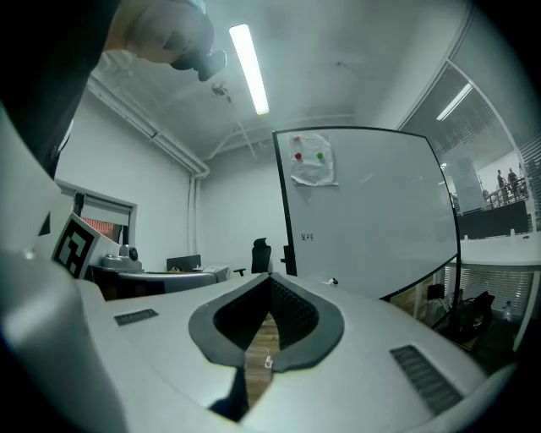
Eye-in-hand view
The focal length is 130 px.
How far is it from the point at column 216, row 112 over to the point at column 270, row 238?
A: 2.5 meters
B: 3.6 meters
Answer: A
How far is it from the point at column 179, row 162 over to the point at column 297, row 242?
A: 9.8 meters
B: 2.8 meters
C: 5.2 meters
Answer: B
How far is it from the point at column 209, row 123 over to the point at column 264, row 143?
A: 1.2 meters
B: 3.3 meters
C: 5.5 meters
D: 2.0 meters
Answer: A
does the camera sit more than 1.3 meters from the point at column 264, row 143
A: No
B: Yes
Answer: B
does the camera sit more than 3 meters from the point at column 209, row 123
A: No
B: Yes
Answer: A
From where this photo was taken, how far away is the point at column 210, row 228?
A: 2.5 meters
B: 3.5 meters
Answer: A
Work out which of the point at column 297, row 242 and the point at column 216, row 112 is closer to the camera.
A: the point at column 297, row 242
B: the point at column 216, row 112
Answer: A
